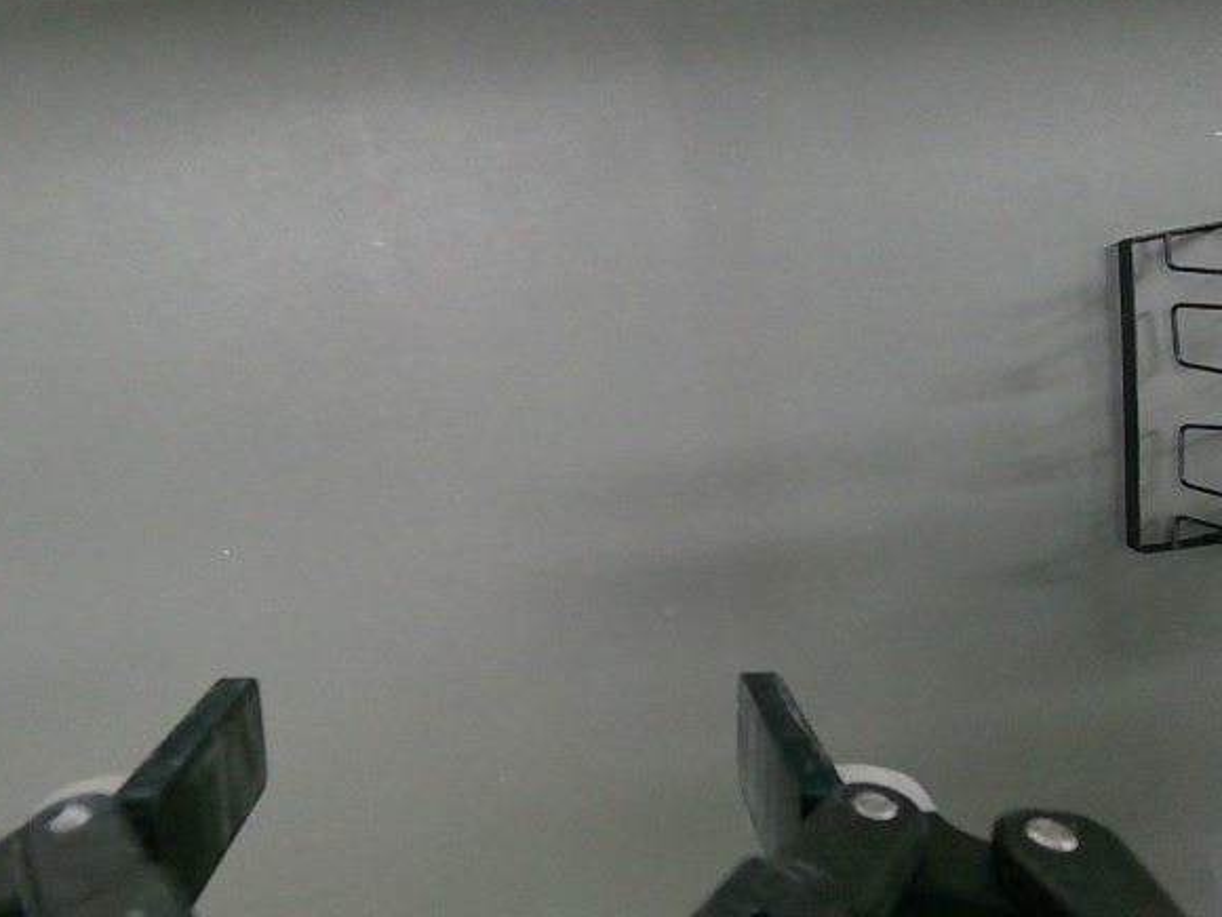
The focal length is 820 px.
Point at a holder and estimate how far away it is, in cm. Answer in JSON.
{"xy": [1164, 391], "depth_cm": 58.0}
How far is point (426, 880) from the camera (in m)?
0.638
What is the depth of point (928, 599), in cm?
60.3
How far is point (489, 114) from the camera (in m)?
0.554
